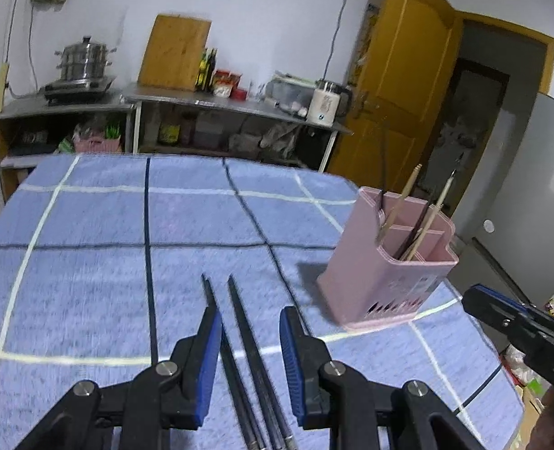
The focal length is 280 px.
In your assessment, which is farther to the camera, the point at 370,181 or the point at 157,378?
the point at 370,181

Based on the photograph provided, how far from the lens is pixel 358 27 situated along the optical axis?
152.9 cm

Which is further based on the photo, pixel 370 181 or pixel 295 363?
pixel 370 181

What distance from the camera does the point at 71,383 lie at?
15.7cm

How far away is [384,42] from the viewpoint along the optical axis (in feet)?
4.267

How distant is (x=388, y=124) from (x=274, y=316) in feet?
5.677

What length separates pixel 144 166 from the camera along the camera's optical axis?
0.496 m

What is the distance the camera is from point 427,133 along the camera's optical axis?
1858mm

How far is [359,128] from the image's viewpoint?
1.594 metres

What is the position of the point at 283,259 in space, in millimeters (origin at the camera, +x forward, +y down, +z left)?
(382, 47, -9)

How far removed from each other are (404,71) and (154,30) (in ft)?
4.928

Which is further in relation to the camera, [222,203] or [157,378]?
[222,203]

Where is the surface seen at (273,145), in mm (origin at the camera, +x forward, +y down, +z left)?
(1708, -503, 18)

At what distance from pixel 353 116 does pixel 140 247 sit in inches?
59.92

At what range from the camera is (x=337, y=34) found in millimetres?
1530

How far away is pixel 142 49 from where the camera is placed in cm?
120.1

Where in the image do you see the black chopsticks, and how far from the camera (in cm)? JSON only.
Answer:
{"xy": [253, 367], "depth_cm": 23.8}

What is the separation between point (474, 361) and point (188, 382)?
1.467ft
